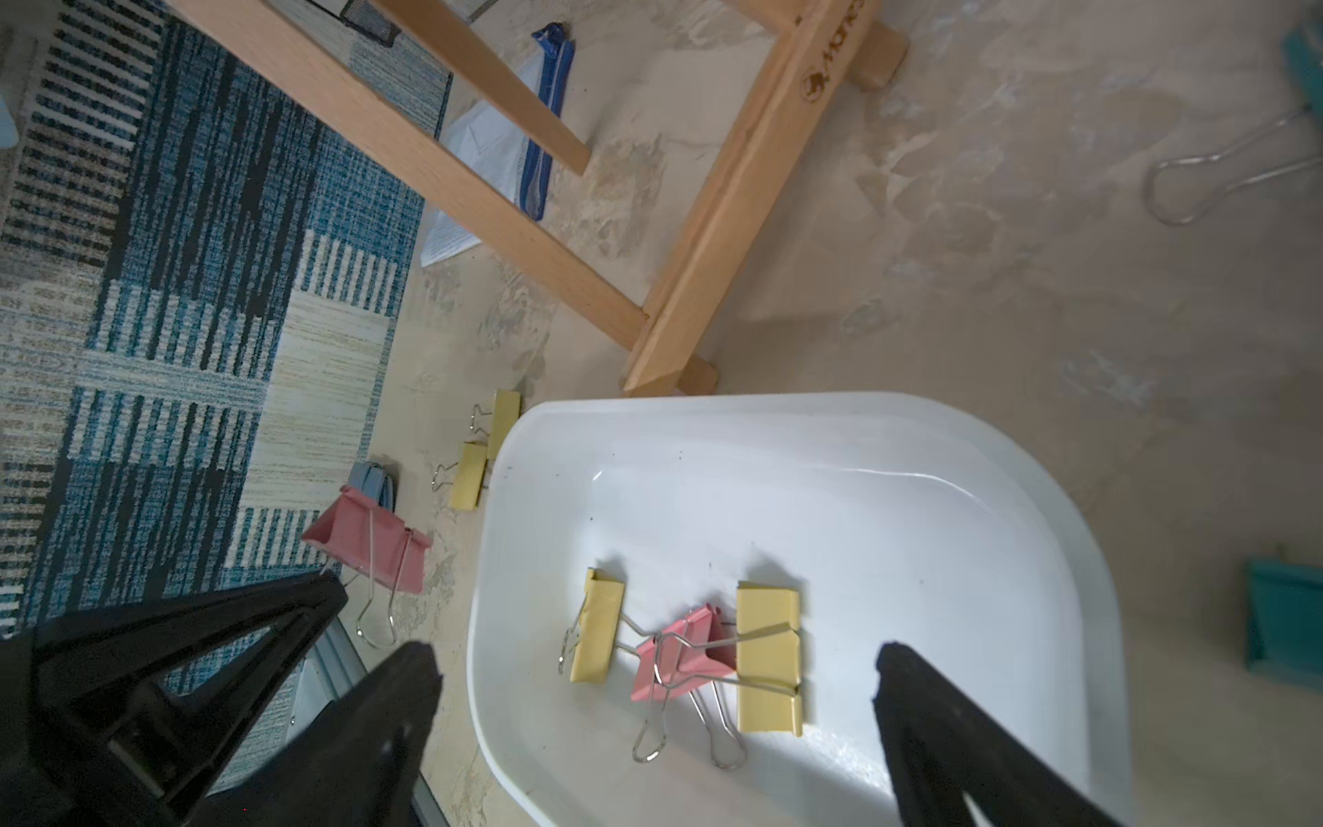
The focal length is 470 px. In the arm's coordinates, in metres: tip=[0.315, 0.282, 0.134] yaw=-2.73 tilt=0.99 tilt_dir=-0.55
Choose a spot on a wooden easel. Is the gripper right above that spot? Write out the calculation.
Wooden easel: at (834, 44)
Spot straight below the gripper: (858, 620)
Gap right in the image ≈ 0.034 m, after correcting for the viewing angle (in raw pixels, the point is left of the landing spot)
Gap up in the image ≈ 0.189 m
Image right, in the arm's axes = (cos(yaw), sin(yaw)) = (cos(-2.73), sin(-2.73)) = (-0.916, -0.400)
Image up, in the arm's axes = (-sin(yaw), cos(yaw)) = (0.400, -0.916)
Move = gap right × image right + gap up × image up = 0.034 × (-0.916, -0.400) + 0.189 × (0.400, -0.916) = (0.044, -0.187) m
Goal = tip + move = (0.315, 0.282) + (0.044, -0.187) = (0.359, 0.095) m
Length of the move = √(0.044² + (-0.187)²) = 0.192 m
Lined up (within 0.02 m)? 0.192 ≥ 0.02, so no
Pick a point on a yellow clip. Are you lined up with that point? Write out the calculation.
Yellow clip: at (765, 607)
Spot straight below the gripper: (858, 620)
Gap right in the image ≈ -0.033 m
Gap up in the image ≈ 0.004 m
Image right, in the arm's axes = (cos(yaw), sin(yaw)) = (cos(-2.73), sin(-2.73)) = (-0.916, -0.400)
Image up, in the arm's axes = (-sin(yaw), cos(yaw)) = (0.400, -0.916)
Move = gap right × image right + gap up × image up = -0.033 × (-0.916, -0.400) + 0.004 × (0.400, -0.916) = (0.032, 0.010) m
Goal = tip + move = (0.315, 0.282) + (0.032, 0.010) = (0.347, 0.292) m
Length of the move = √(0.032² + 0.010²) = 0.034 m
Lined up (within 0.02 m)? 0.034 ≥ 0.02, so no
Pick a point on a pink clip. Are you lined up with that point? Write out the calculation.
Pink clip: at (337, 532)
Spot straight below the gripper: (858, 620)
Gap right in the image ≈ -0.158 m
Gap up in the image ≈ 0.031 m
Image right, in the arm's axes = (cos(yaw), sin(yaw)) = (cos(-2.73), sin(-2.73)) = (-0.916, -0.400)
Image up, in the arm's axes = (-sin(yaw), cos(yaw)) = (0.400, -0.916)
Move = gap right × image right + gap up × image up = -0.158 × (-0.916, -0.400) + 0.031 × (0.400, -0.916) = (0.157, 0.035) m
Goal = tip + move = (0.315, 0.282) + (0.157, 0.035) = (0.472, 0.317) m
Length of the move = √(0.157² + 0.035²) = 0.161 m
Lined up (within 0.02 m)? 0.161 ≥ 0.02, so no
